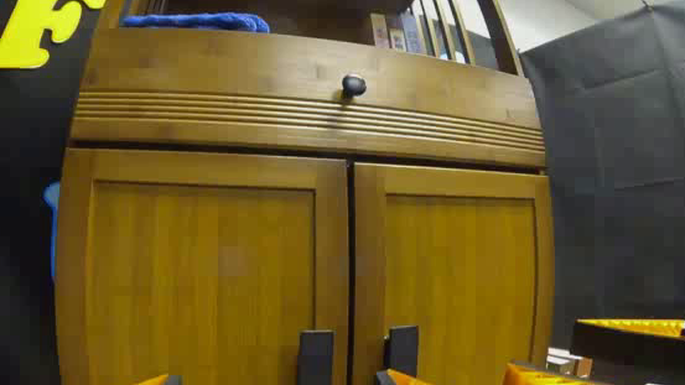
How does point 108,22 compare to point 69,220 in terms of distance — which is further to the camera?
point 108,22

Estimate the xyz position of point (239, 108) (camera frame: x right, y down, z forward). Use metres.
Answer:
(-0.099, -0.095, 0.371)

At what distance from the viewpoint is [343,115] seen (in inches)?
15.79

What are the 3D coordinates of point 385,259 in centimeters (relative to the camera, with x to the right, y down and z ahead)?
(4.4, 7.4, 38.3)

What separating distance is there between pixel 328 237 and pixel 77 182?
0.810ft

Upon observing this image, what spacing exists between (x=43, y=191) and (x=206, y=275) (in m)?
0.572

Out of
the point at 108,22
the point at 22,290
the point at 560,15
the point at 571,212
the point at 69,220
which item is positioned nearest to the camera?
the point at 69,220

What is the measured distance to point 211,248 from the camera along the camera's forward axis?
1.118 feet

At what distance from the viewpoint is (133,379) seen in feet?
0.963

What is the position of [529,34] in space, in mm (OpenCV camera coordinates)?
(1065, -963, 1852)

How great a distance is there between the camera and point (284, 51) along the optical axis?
40.6 cm

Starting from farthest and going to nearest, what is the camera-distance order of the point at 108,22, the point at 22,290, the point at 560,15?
the point at 560,15 → the point at 22,290 → the point at 108,22

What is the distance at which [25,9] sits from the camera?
2.216 feet

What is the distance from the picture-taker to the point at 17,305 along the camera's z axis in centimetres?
56.8

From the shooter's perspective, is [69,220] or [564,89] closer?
[69,220]

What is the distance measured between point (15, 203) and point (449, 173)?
795 mm

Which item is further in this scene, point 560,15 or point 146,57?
point 560,15

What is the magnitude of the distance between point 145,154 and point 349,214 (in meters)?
0.208

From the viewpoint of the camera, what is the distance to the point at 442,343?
0.394 metres

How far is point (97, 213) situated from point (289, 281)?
19.4cm

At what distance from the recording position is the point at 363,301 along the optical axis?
0.370m

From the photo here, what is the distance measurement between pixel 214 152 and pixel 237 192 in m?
0.050

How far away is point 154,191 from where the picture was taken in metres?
0.332
